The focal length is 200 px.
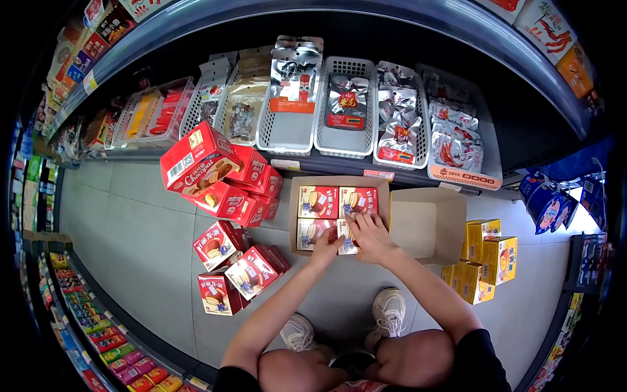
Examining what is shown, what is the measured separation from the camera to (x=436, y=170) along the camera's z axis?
368mm

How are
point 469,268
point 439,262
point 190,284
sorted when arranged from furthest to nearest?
point 190,284 → point 439,262 → point 469,268

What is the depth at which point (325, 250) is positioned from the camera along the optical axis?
1.309 ft

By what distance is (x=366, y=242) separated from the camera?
1.301ft

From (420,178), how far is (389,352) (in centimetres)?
37.8

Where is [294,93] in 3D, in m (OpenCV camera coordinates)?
(-0.047, -0.244, 0.434)

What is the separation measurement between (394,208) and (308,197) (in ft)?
0.993

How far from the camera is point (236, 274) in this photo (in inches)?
16.27

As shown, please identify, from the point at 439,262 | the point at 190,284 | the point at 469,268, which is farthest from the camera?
the point at 190,284

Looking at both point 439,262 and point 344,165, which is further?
point 439,262

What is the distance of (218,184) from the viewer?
1.154 feet

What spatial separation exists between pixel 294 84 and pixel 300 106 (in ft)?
0.195

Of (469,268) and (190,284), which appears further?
(190,284)

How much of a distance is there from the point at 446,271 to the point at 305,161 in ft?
1.819

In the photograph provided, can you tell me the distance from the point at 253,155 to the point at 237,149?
0.115 ft

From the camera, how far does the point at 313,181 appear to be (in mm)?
545

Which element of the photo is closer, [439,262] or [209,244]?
[209,244]

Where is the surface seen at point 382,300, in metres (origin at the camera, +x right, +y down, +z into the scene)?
(0.198, 0.303, 0.506)

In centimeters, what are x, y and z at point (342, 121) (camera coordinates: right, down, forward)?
(6.8, -18.2, 46.2)

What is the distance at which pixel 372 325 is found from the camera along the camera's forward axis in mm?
527

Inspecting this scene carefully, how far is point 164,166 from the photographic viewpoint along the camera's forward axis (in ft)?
0.883

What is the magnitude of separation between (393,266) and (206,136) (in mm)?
377

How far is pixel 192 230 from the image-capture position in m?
0.622
